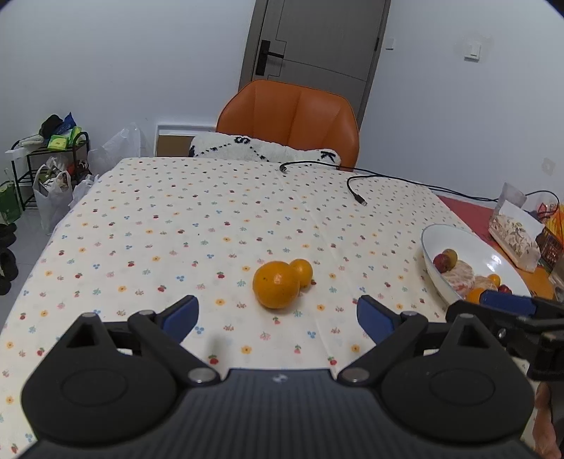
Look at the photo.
Operator: Is the orange at pixel (275, 281) less than 0.9 inches wide from edge to edge?
1: No
2: Yes
Robot: 1: No
Operator: What 3D move in camera directions (left/right, up/down, forward/back) takes the white plate at pixel (437, 238) to the position of the orange at pixel (275, 281)?
1: 9 inches to the left, 1 inch up, 5 inches back
2: 9 inches to the right, 1 inch down, 5 inches back
3: 9 inches to the left, 1 inch down, 5 inches back
4: 9 inches to the right, 1 inch up, 5 inches back
Robot: 3: 9 inches to the left, 1 inch down, 5 inches back
